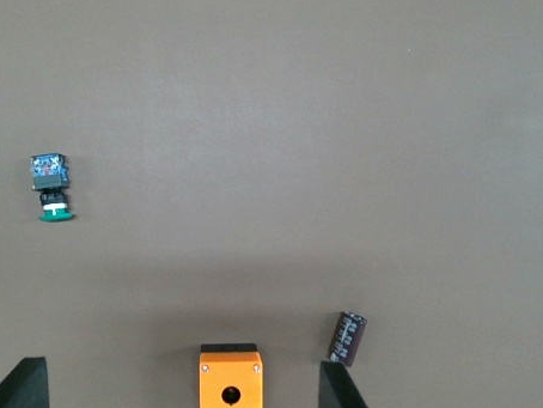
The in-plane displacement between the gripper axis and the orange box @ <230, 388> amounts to 28 mm right and 201 mm down.
